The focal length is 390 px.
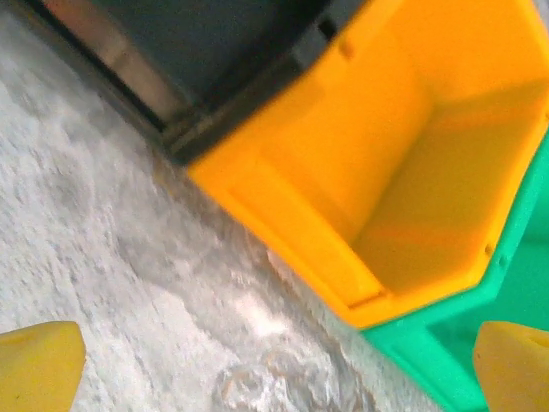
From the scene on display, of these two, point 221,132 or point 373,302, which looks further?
point 373,302

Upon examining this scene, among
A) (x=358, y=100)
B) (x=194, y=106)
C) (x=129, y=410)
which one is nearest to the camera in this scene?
(x=194, y=106)

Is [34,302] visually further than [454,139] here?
No

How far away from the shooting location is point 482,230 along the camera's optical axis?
18.2cm

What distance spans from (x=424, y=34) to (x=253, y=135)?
159 mm

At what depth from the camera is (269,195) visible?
0.531 ft

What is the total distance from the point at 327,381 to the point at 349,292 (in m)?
0.075

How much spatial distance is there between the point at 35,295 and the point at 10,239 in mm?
24

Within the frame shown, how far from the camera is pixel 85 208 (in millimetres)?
165

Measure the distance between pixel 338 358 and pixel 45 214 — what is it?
17.6 centimetres

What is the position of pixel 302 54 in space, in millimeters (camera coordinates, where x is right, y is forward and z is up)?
(9, 126, 49)

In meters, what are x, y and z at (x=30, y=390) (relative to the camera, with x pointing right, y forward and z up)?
(-0.047, 0.076, -0.036)

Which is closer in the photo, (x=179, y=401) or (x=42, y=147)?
(x=42, y=147)

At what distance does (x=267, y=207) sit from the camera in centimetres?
16.6

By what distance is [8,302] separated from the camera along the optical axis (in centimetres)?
15.1

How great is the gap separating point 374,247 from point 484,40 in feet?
0.437

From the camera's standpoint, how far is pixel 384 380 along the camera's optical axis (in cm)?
25.6

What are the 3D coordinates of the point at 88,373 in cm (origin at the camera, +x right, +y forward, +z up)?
(-7.9, 16.7, -7.1)

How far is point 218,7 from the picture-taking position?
19.3 cm

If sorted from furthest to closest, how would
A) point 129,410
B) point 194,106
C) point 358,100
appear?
point 358,100, point 129,410, point 194,106

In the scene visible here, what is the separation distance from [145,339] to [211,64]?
134 millimetres

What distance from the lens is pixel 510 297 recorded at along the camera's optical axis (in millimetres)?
278

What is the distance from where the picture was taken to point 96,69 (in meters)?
0.138
